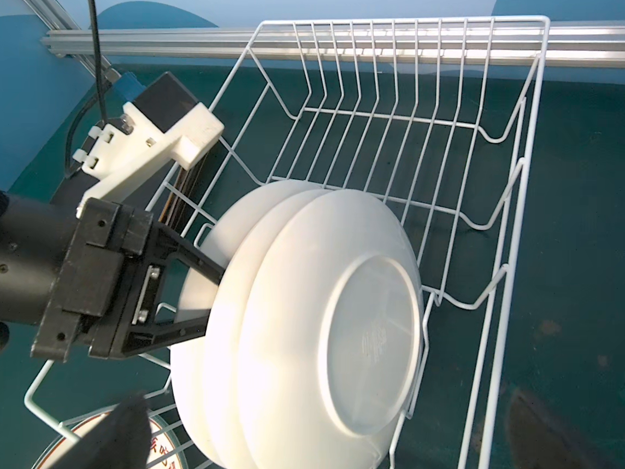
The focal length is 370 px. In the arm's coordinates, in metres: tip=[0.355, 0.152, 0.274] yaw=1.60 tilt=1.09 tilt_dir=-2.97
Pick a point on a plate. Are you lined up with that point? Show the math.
Plate: at (330, 324)
Where the gripper would land, going straight down: (400, 451)
Error right in the image ≈ -0.021 m
Error up in the image ≈ 0.056 m
Image right, in the arm's axes = (cos(yaw), sin(yaw)) = (cos(1.60), sin(1.60)) = (-0.029, 1.000)
Image up, in the arm's axes = (-sin(yaw), cos(yaw)) = (-1.000, -0.029)
Move = error right × image right + error up × image up = -0.021 × (-0.029, 1.000) + 0.056 × (-1.000, -0.029) = (-0.055, -0.023) m
Goal = tip + move = (0.355, 0.152) + (-0.055, -0.023) = (0.300, 0.129) m
Distance to move = √((-0.055)² + (-0.023)²) = 0.060 m
Lined up (within 0.02 m)? 0.060 ≥ 0.02, so no
